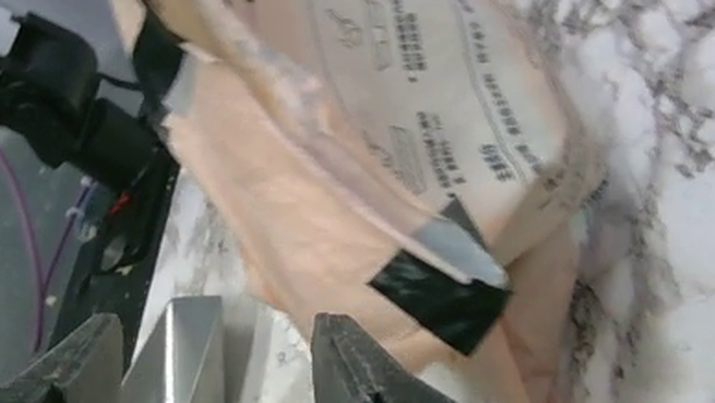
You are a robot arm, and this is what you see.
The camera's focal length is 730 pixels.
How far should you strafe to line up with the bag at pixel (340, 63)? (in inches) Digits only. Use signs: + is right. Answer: 1.3
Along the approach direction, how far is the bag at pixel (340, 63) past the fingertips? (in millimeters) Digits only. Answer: 90
